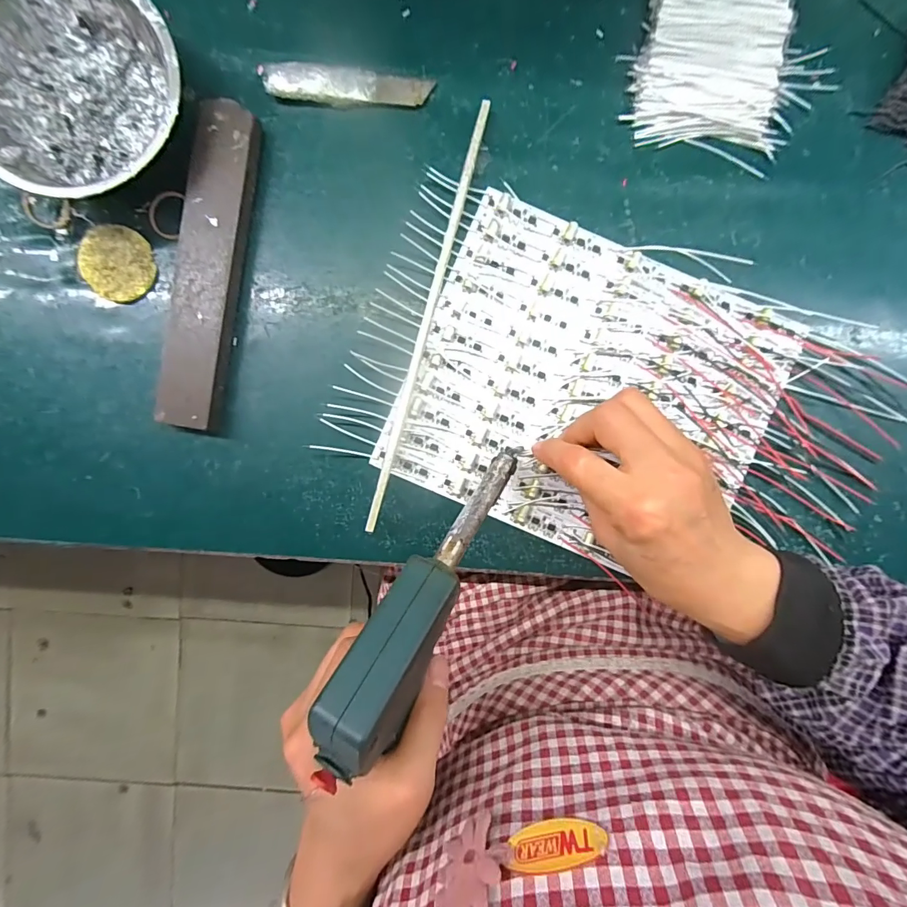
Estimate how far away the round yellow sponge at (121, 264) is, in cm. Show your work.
Opposite edges: (76, 264), (156, 264)
Physical size ≈ 5.2 cm
Size in pixels = 156 - 76 = 80 px
Focal length ≈ 440 px
Depth = focal length * physical size / size in pixels = 440 * 5.2 / 80 = 28.6 cm
